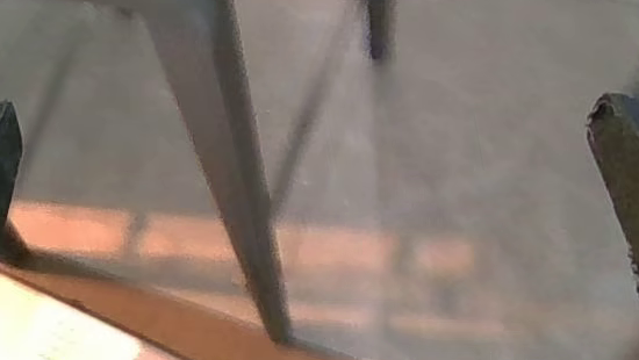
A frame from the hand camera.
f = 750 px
Input: how much further is pixel (x=14, y=81) than pixel (x=174, y=30) from the cam
(A) 66.8 centimetres (B) 43.6 centimetres
Output: (A) 66.8 centimetres
Input: How far does pixel (x=447, y=108) lie from the point of view of this shot?
(A) 844.6 centimetres (B) 100.0 centimetres (C) 414.8 centimetres (D) 203.7 centimetres
Output: (B) 100.0 centimetres
Input: Pixel (x=551, y=247) — depth?
(A) 89.5 centimetres (B) 135.4 centimetres
Output: (A) 89.5 centimetres
Input: I wonder if pixel (x=321, y=31) is further away from the camera than pixel (x=454, y=286).
(A) Yes (B) No
Output: (A) Yes
Input: how far away is pixel (x=137, y=131) from the camera in this shot
(A) 463.9 centimetres (B) 215.6 centimetres (C) 998.3 centimetres (D) 100.2 centimetres
Output: (D) 100.2 centimetres
